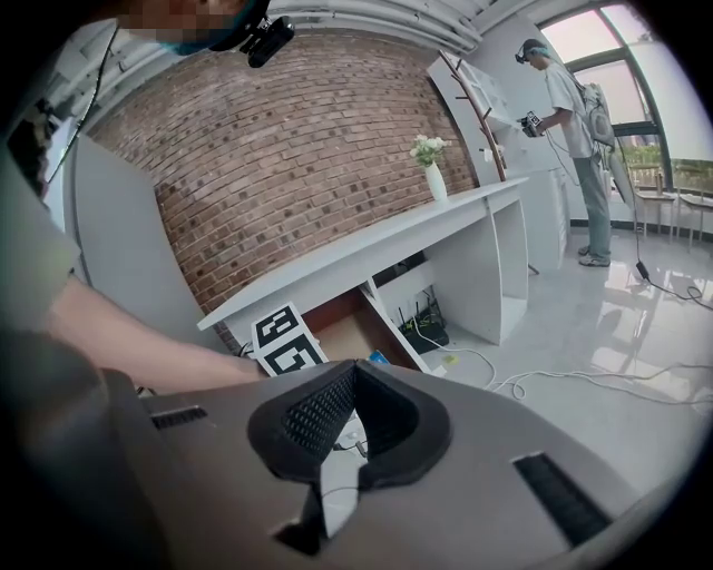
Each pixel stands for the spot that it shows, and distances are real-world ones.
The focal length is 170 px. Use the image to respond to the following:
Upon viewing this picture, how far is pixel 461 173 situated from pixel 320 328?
1541 mm

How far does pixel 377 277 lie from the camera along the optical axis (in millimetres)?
951

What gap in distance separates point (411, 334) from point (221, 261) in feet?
3.723

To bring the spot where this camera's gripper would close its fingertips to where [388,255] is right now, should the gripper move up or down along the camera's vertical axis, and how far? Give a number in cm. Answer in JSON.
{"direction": "up", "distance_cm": 11.9}

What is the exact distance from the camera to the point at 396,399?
2.48 inches

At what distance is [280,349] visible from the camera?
0.529 ft

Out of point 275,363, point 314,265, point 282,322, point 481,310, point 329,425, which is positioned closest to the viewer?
point 329,425

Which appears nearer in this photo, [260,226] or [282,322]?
[282,322]

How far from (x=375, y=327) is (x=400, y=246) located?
0.214 meters

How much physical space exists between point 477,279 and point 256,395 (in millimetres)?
844

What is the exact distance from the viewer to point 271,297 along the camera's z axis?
296 millimetres

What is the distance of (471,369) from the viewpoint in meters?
0.668

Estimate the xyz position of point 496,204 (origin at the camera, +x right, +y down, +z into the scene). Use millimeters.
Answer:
(499, -288, 470)

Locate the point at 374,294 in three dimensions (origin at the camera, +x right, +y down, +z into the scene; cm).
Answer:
(3.9, 2.3, 37.9)

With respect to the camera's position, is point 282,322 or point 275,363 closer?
point 275,363

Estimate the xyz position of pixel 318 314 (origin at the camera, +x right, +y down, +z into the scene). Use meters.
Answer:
(-0.108, 0.083, 0.449)

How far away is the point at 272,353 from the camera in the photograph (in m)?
0.158

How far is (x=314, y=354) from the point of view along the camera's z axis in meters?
0.174

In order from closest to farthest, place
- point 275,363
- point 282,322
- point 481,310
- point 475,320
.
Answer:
point 275,363 < point 282,322 < point 481,310 < point 475,320

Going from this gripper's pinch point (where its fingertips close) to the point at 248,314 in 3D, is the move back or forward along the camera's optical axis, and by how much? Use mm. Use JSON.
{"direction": "forward", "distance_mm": 181}

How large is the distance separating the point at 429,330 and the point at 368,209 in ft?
2.626

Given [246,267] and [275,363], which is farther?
[246,267]

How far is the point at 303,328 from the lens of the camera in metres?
0.175

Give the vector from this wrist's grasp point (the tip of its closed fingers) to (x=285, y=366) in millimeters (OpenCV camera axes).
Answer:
(-69, 35, 54)

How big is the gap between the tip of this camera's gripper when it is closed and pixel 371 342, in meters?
0.318

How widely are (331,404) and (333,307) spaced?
0.387m

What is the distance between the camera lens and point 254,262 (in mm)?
740
